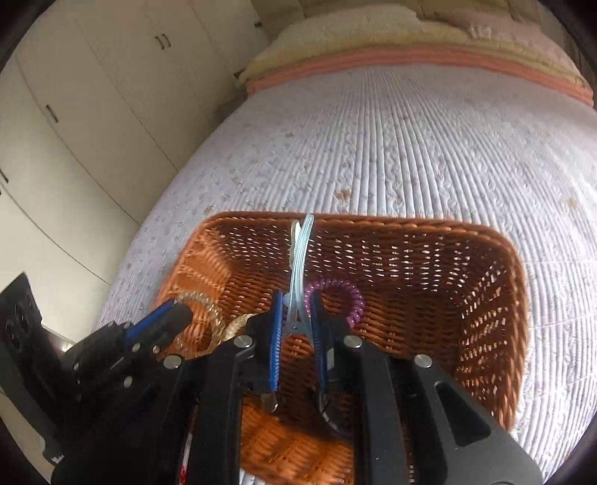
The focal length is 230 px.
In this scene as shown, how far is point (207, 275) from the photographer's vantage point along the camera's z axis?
0.229m

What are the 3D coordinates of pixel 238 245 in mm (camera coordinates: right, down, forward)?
(-61, 3, 234)

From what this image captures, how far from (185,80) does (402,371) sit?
170.5 centimetres

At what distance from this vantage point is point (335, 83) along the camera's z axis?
1.897 feet

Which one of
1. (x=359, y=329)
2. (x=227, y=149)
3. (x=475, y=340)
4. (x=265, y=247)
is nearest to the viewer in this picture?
(x=475, y=340)

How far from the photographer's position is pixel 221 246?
0.786 ft

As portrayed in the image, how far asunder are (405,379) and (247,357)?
0.058 meters

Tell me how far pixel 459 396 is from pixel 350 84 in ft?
2.319

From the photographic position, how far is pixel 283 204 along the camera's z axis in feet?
0.991

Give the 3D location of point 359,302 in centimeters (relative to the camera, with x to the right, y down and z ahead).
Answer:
(4.8, 4.6, 16.8)

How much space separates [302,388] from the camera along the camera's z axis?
0.490 feet

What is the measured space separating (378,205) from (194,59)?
1.715 meters

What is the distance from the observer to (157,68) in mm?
891

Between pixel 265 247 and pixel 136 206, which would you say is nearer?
pixel 265 247

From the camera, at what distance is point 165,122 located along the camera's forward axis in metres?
1.061

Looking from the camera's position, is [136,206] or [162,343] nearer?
[162,343]

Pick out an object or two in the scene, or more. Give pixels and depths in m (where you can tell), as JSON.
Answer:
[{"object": "brown wicker basket", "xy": [485, 299], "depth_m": 0.117}, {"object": "golden-looking bracelet", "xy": [212, 315]}, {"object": "pale blue hair clip", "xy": [301, 253], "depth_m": 0.126}, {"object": "purple spiral hair tie", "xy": [356, 297]}]

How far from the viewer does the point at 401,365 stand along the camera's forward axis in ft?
0.225
